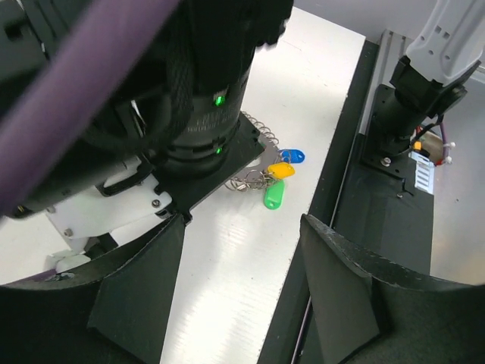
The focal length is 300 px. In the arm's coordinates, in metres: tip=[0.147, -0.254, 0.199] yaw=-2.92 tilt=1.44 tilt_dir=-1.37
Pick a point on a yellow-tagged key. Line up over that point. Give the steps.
Yellow-tagged key: pixel (280, 171)
Where the gripper would land: (210, 297)
Offset right in the image ~ 0.073 m
Offset up in the image ~ 0.143 m
Image right, in the arm's axes = (cos(yaw), sin(yaw)) = (cos(-2.92), sin(-2.92)) = (-0.976, -0.220)
Image up, in the arm's axes = (-sin(yaw), cos(yaw)) = (0.220, -0.976)
Move = offset right * image right + offset up * image up = 0.073 * (-0.976, -0.220) + 0.143 * (0.220, -0.976) = (-0.040, -0.156) m
New position = tip + move = (0.147, -0.254) + (-0.040, -0.156) = (0.107, -0.410) m
Length of the move = sqrt((-0.040)**2 + (-0.156)**2) = 0.161 m
Lined up before the move (within 0.02 m)? 0.161 >= 0.02, so no
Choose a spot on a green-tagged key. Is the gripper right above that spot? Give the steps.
Green-tagged key: pixel (273, 196)
Where the gripper would land: (210, 297)
Offset right in the image ~ 0.072 m
Offset up in the image ~ 0.123 m
Image right, in the arm's axes = (cos(yaw), sin(yaw)) = (cos(-2.92), sin(-2.92)) = (-0.976, -0.220)
Image up, in the arm's axes = (-sin(yaw), cos(yaw)) = (0.220, -0.976)
Move = offset right * image right + offset up * image up = 0.072 * (-0.976, -0.220) + 0.123 * (0.220, -0.976) = (-0.043, -0.136) m
New position = tip + move = (0.147, -0.254) + (-0.043, -0.136) = (0.104, -0.390) m
Length of the move = sqrt((-0.043)**2 + (-0.136)**2) = 0.143 m
Lined up (within 0.02 m)? 0.143 >= 0.02, so no
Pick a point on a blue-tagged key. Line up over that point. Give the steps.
Blue-tagged key: pixel (290, 155)
Where the gripper would land: (210, 297)
Offset right in the image ~ 0.099 m
Offset up in the image ~ 0.191 m
Image right, in the arm's axes = (cos(yaw), sin(yaw)) = (cos(-2.92), sin(-2.92)) = (-0.976, -0.220)
Image up, in the arm's axes = (-sin(yaw), cos(yaw)) = (0.220, -0.976)
Move = offset right * image right + offset up * image up = 0.099 * (-0.976, -0.220) + 0.191 * (0.220, -0.976) = (-0.055, -0.208) m
New position = tip + move = (0.147, -0.254) + (-0.055, -0.208) = (0.092, -0.462) m
Length of the move = sqrt((-0.055)**2 + (-0.208)**2) = 0.215 m
Lined up before the move (within 0.02 m)? 0.215 >= 0.02, so no
